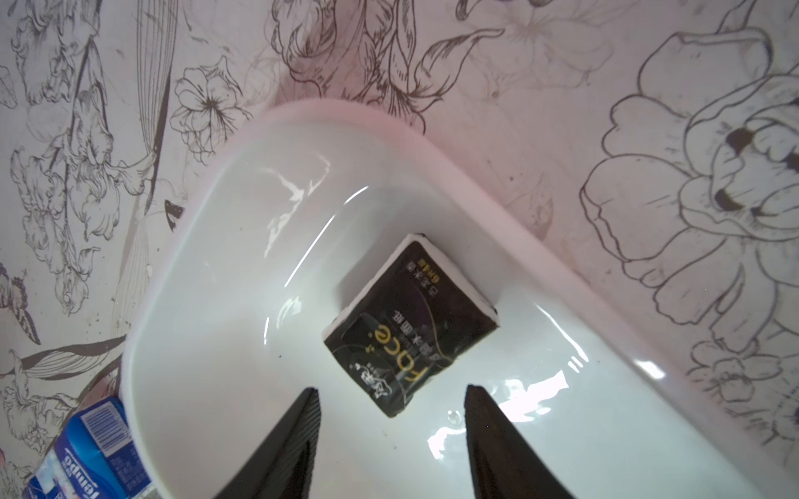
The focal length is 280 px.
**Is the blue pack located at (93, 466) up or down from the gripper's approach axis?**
Down

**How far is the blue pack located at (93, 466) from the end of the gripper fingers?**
About 264 mm

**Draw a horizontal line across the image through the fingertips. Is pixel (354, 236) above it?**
Yes

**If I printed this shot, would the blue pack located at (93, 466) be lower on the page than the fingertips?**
Yes

